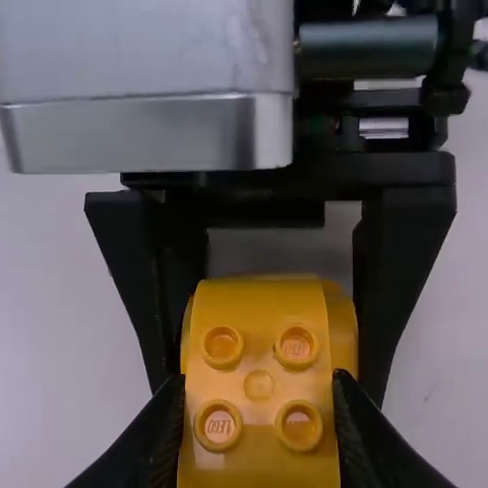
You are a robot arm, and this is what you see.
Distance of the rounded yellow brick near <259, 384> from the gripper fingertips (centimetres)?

1.2cm

